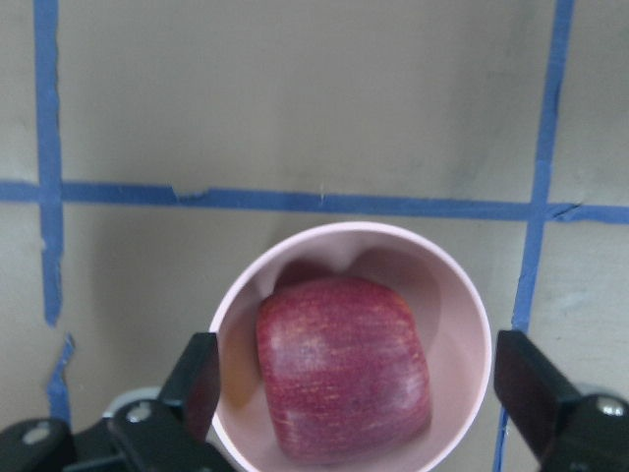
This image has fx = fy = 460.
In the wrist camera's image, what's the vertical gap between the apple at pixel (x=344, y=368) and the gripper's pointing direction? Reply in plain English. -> In the end effector frame, the vertical misalignment between the approach axis and the apple at pixel (x=344, y=368) is 0.7 inches down.
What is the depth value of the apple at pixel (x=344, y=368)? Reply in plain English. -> The estimated depth of the apple at pixel (x=344, y=368) from the camera is 7.0 inches.
